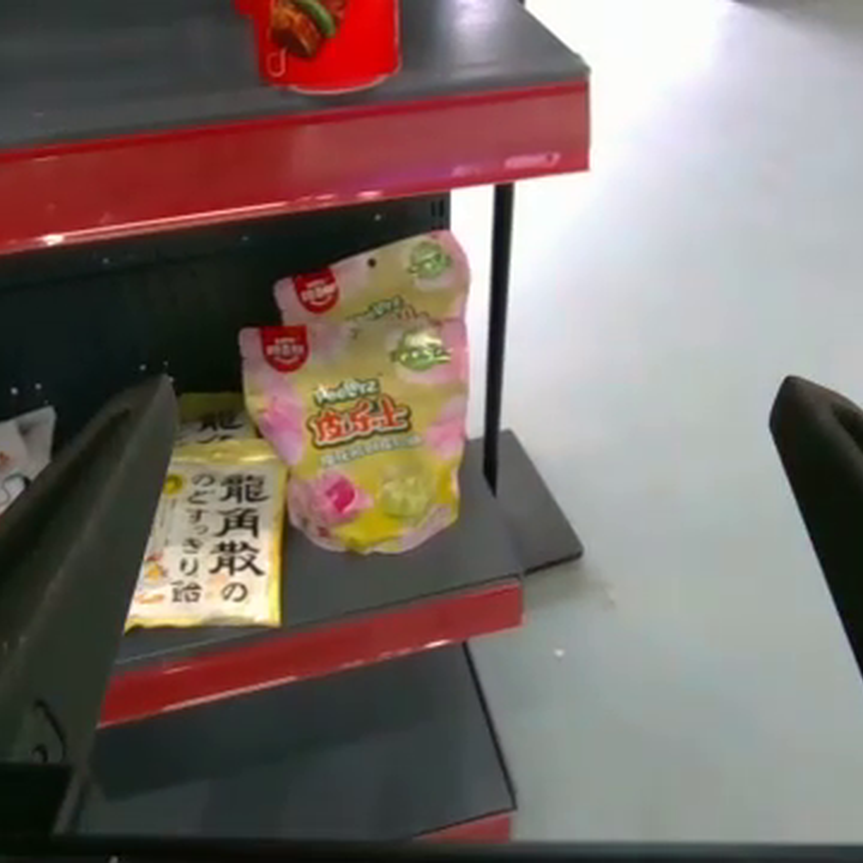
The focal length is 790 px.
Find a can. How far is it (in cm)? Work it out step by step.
Pixel: (324, 39)
Opposite edges: (255, 46), (399, 46)
Span in pixels = 399 - 255 = 144 px
Actual span ≈ 6.2 cm
Distance = focal length * actual span / span in pixels = 790 * 6.2 / 144 = 34.0 cm
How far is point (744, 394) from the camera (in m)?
1.57
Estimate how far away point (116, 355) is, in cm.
76.4
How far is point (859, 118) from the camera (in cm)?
227.7
